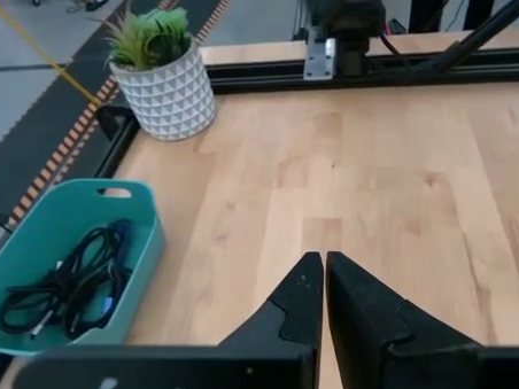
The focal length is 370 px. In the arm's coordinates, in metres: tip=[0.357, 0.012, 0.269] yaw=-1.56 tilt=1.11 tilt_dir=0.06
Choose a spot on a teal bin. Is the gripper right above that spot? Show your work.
Teal bin: at (79, 207)
Going straight down, the gripper lands: below the picture
Offset right in the picture ≈ -0.293 m
Offset up in the picture ≈ 0.258 m
Picture right, in the arm's axes = (cos(yaw), sin(yaw)) = (cos(-1.56), sin(-1.56)) = (0.011, -1.000)
Picture up, in the arm's axes = (-sin(yaw), cos(yaw)) = (1.000, 0.011)
Move = offset right × picture right + offset up × picture up = -0.293 × (0.011, -1.000) + 0.258 × (1.000, 0.011) = (0.255, 0.296) m
New position = tip + move = (0.357, 0.012) + (0.255, 0.296) = (0.612, 0.308) m
Distance to move = √(0.255² + 0.296²) = 0.391 m
Lined up (within 0.02 m)? 0.391 ≥ 0.02, so no
